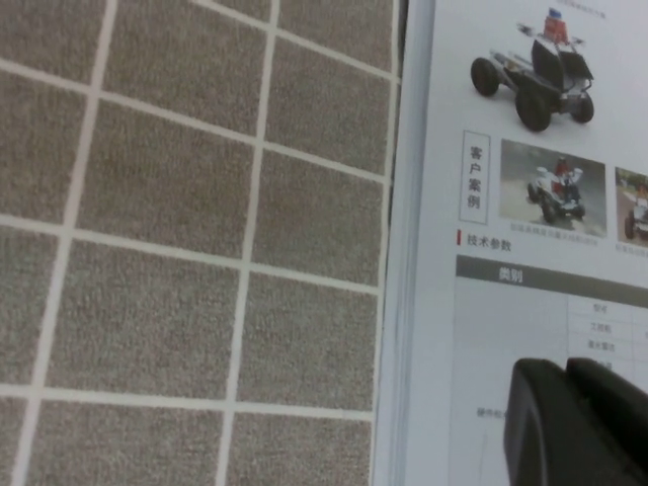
So how far away from us is the spot at <353, 149> in this picture in mm? Reply in plain English.
Answer: In this image, the depth of the spot at <353, 149> is roughly 215mm.
Which one is closer to the lens, the spot at <201, 347> or the spot at <375, 266>, in this image? Reply in plain English.
Answer: In this photo, of the spot at <201, 347> and the spot at <375, 266>, the one closer to the camera is the spot at <201, 347>.
what depth is the spot at <425, 90> at
Report lengths in mm. Reply in plain English.
Answer: The camera sees the spot at <425, 90> at a depth of 230mm.
How far is the spot at <425, 90> to the spot at <353, 149> in mm? Reply in plain English.
Answer: The spot at <353, 149> lies at a distance from the spot at <425, 90> of about 40mm.
Which is closest to the camera between the spot at <402, 385> and the spot at <186, 421>? Reply in plain English.
Answer: Between the spot at <402, 385> and the spot at <186, 421>, the one that comes first in depth is the spot at <186, 421>.
How far is the spot at <186, 421> from the spot at <375, 266> in mm? Reply in plain English.
Answer: The distance from the spot at <186, 421> to the spot at <375, 266> is 80mm.
Find the distance between the spot at <402, 385> and the spot at <510, 163>. Report lengths in mm. Reply in plain English.
Answer: The Euclidean distance from the spot at <402, 385> to the spot at <510, 163> measures 93mm.
